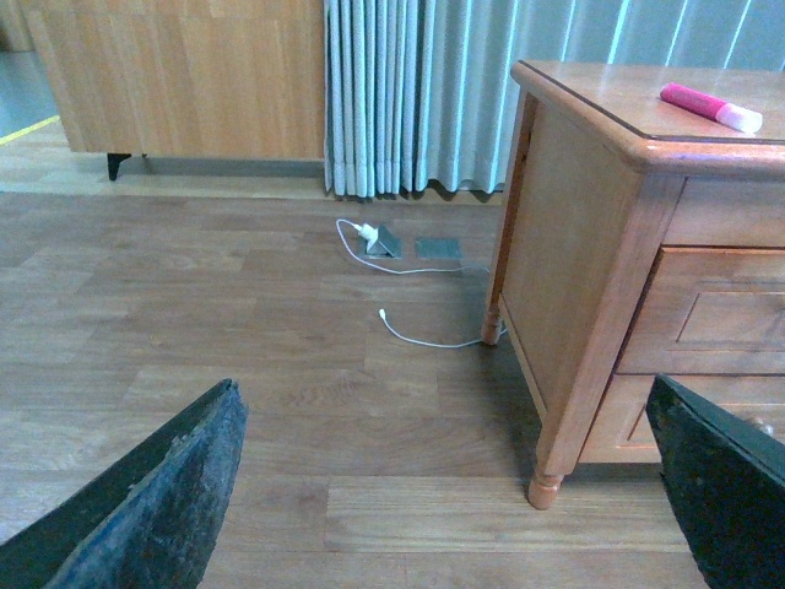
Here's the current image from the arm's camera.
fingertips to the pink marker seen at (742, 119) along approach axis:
33 centimetres
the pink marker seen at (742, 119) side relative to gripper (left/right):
right
